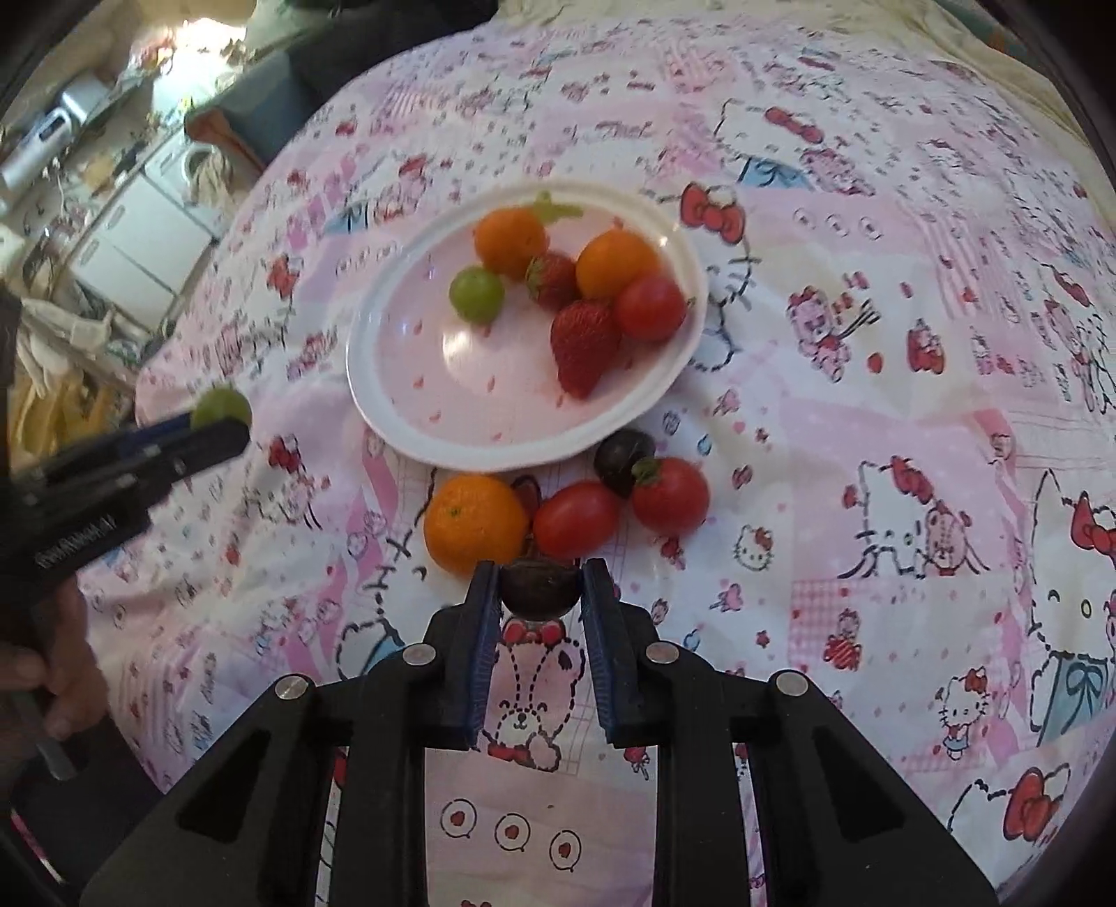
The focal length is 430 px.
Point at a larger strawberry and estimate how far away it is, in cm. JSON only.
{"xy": [584, 345], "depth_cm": 19.0}
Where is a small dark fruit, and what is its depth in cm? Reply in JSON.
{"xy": [540, 588], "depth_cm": 11.8}
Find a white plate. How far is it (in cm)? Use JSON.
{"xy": [391, 412], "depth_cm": 21.1}
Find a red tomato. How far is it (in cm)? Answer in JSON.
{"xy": [650, 307], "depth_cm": 17.3}
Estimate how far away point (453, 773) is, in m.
0.138
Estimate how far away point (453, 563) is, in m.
0.162
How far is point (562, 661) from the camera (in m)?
0.154
